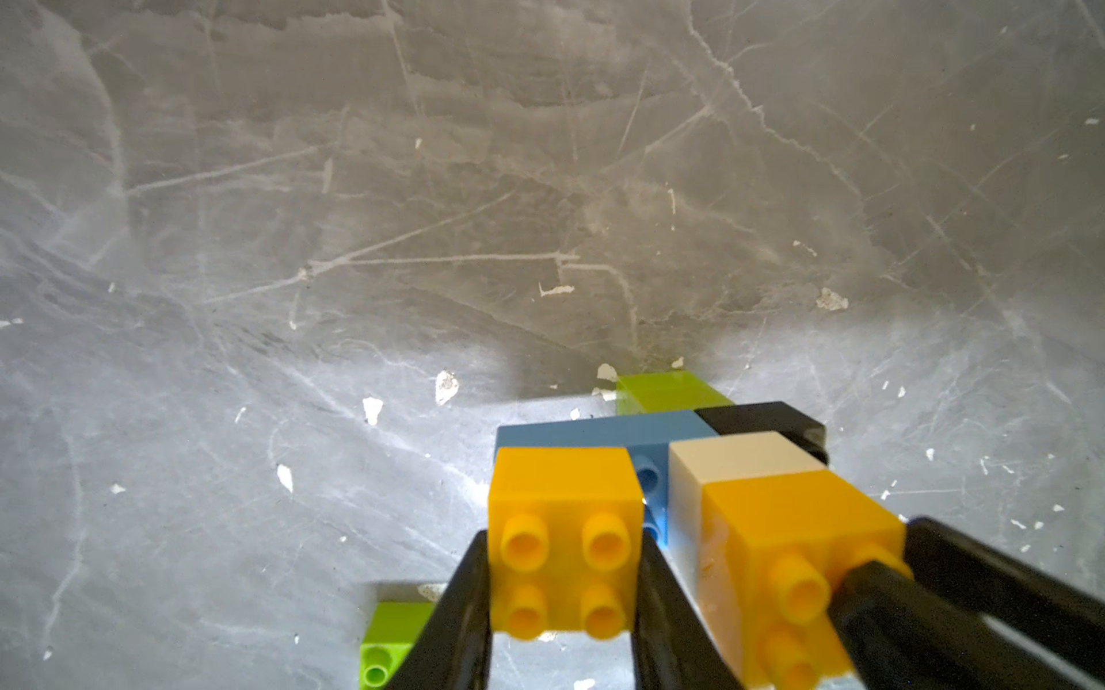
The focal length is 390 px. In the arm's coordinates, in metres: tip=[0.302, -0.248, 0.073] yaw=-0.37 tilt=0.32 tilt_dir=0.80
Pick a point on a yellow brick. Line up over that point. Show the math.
Yellow brick: pixel (562, 478)
Going straight down, the gripper lands at: (556, 553)
Error right in the picture: about 0.000 m
Error up in the picture: about 0.022 m
Picture right, in the arm's axes = (cos(yaw), sin(yaw)) = (cos(-0.37), sin(-0.37)) = (0.932, -0.362)
Picture up, in the arm's axes = (-sin(yaw), cos(yaw)) = (0.362, 0.932)
Move = error right * picture right + error up * picture up = 0.000 * (0.932, -0.362) + 0.022 * (0.362, 0.932) = (0.008, 0.021) m
New position = tip + move = (0.302, -0.248) + (0.008, 0.021) = (0.310, -0.227) m
Distance to move = sqrt(0.008^2 + 0.021^2) = 0.022 m
Lined up before moving (within 0.02 m)? 0.022 >= 0.02, so no
